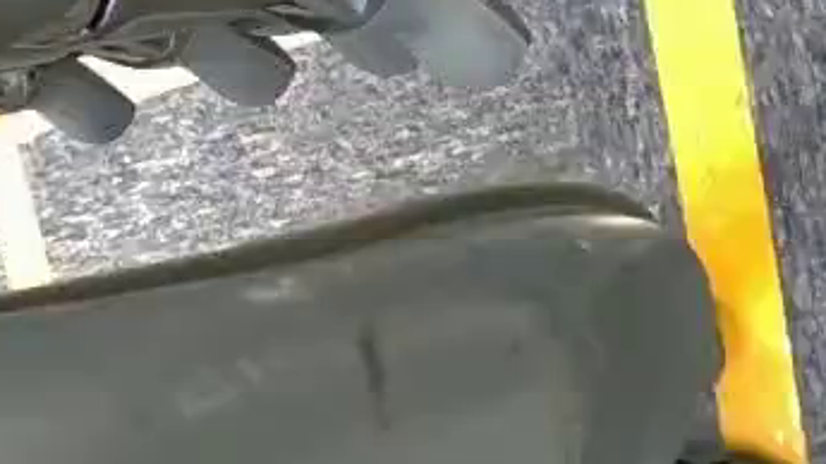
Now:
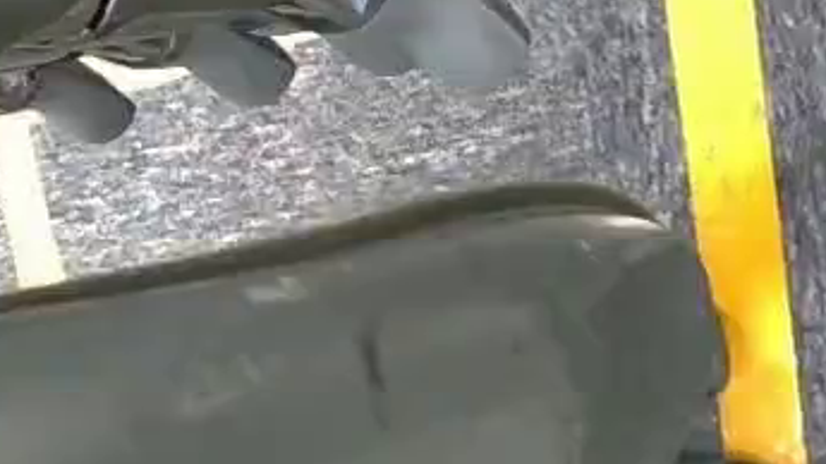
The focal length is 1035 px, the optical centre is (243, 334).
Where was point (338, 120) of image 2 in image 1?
[326, 127]
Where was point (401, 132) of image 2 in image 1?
[388, 136]
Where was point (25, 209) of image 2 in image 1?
[17, 228]
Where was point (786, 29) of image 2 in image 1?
[765, 17]
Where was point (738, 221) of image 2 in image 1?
[727, 210]
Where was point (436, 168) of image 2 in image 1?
[425, 170]
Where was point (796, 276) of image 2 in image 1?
[786, 263]
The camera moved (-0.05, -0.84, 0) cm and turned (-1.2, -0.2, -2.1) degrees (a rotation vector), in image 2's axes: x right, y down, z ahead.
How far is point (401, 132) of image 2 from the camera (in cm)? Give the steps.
In image 1: (388, 136)
Lens distortion: small
Corrected for the turn = (388, 136) rotated by (1.2, 0.2, 2.1) degrees = (400, 119)
Parallax in y = 119 - 132 = -13 px
Pixels from centre = 119 - 334 = -215 px
Depth = (focal length * move down - pixels from centre * move ahead) / parallax = (1035 * (-0.84) - (-215) * 0) / (-13) = (-869.4 - 0) / (-13) = -869.4 / (-13) = 66.9 cm
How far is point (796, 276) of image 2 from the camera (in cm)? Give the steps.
In image 1: (786, 263)
Lens distortion: small
Corrected for the turn = (786, 263) rotated by (1.2, 0.2, 2.1) degrees = (794, 261)
Parallax in y = 261 - 276 = -15 px
Pixels from centre = 261 - 334 = -73 px
Depth = (focal length * move down - pixels from centre * move ahead) / parallax = (1035 * (-0.84) - (-73) * 0) / (-15) = (-869.4 - 0) / (-15) = -869.4 / (-15) = 58.0 cm
